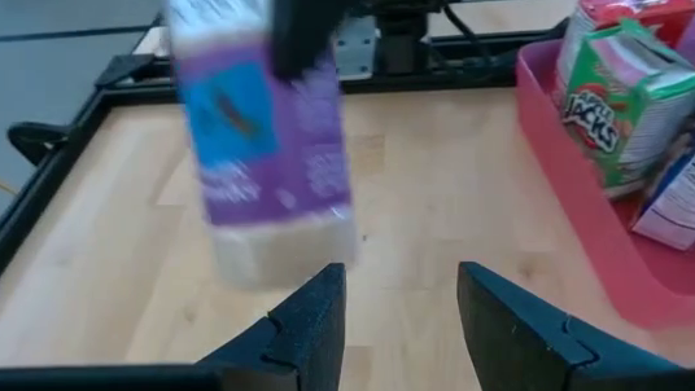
- How far does the spot at (153, 171) sit from the bottle near (266, 135)?
- Estimated: 37.8 centimeters.
- Tell me how far into the scene the spot at (153, 171) sits, measured from the camera.
- 43.2 centimeters from the camera.
- please estimate depth for the spot at (258, 234)
- Close to 10.6 centimeters.
- I'd like to know which is nearer the camera: the bottle near (266, 135) or the spot at (18, 111).
- The bottle near (266, 135) is nearer the lens.
- Along the viewing direction, how far away is the spot at (305, 320)?
- Estimated at 7.3 centimeters.
- distance from camera to the spot at (455, 172)?
- Depth: 36.5 centimeters.
- closest to cam between the spot at (322, 334) and the spot at (12, 127)?
- The spot at (322, 334), it seems.
